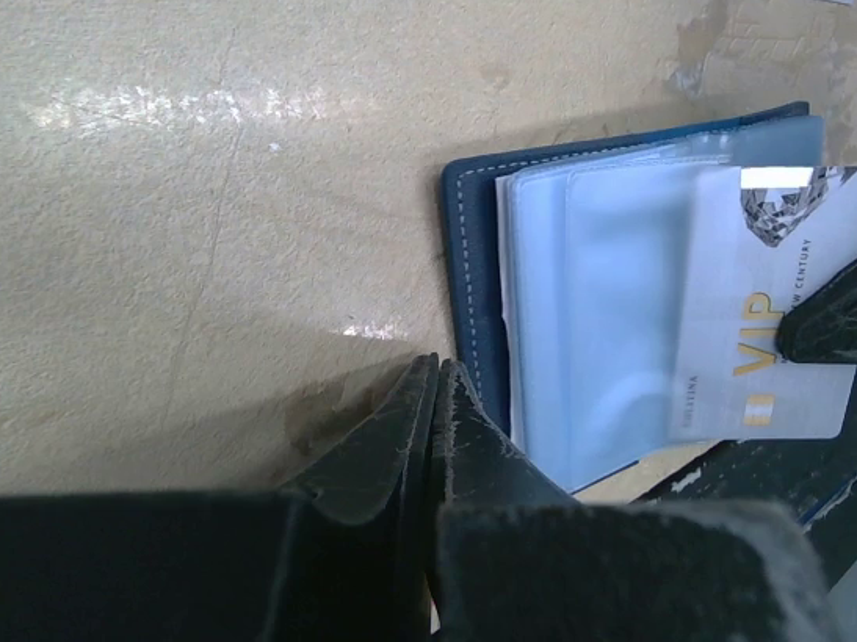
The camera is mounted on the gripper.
To be in line with the silvery VIP card at pixel (777,230), the fingertips should slide 9 centimetres to the right.
Along the tool axis, the silvery VIP card at pixel (777,230) sits beyond the tool tip by 4 centimetres.
